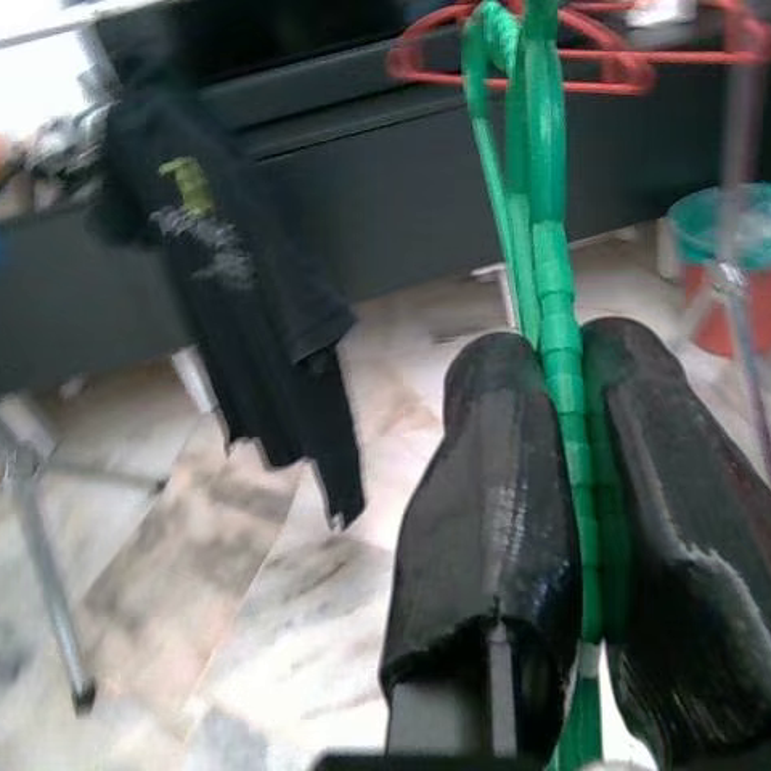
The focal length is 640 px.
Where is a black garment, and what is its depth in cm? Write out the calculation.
Location: (252, 328)
Edges: (119, 104), (362, 491)
Size in the image = sqrt((362 - 119)^2 + (491 - 104)^2) = 457 px
Actual size ≈ 56.9 cm
Depth = focal length * actual size / size in the image = 640 * 56.9 / 457 = 79.7 cm
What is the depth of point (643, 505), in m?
0.061
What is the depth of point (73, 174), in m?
1.126
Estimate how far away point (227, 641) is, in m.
0.970
